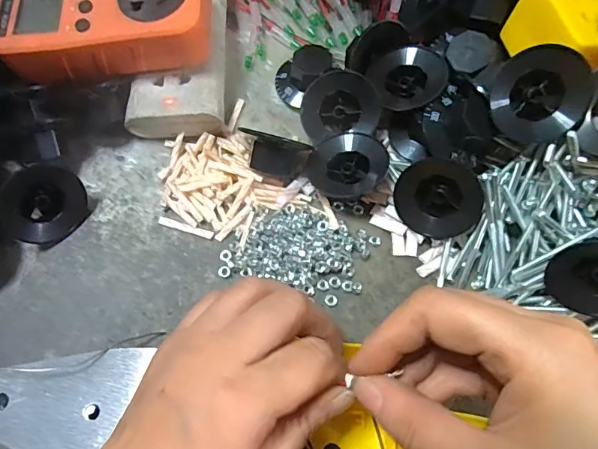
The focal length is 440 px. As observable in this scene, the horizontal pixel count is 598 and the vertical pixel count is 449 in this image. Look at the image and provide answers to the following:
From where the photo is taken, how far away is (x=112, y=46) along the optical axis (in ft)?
0.810

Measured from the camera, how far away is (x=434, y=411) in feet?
0.523

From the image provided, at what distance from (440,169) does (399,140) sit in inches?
1.65

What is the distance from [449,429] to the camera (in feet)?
0.504

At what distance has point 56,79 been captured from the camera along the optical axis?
269 millimetres

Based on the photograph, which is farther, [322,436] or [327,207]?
[327,207]

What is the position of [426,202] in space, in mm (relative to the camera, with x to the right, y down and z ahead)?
(77, -13, 277)

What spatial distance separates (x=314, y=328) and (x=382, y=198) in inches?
4.83

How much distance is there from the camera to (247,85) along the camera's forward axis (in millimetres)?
312

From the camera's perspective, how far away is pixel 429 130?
10.70 inches

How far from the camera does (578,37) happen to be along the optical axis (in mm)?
252

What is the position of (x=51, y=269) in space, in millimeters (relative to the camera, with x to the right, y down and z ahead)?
(-152, 28, 253)

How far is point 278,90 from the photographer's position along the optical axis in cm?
31.2

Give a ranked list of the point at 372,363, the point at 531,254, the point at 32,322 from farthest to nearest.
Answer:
the point at 531,254, the point at 32,322, the point at 372,363

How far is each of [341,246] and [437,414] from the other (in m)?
0.126

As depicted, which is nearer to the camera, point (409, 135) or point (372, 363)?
point (372, 363)

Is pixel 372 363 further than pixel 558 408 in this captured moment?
Yes

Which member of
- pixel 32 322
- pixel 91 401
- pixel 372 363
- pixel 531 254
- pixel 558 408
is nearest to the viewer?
pixel 558 408

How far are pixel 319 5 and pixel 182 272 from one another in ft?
0.717

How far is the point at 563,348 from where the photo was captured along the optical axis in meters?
0.141

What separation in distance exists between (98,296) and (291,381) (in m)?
0.150

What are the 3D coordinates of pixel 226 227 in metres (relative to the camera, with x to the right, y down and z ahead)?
(-0.046, 0.002, 0.272)

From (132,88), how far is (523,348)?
0.252m
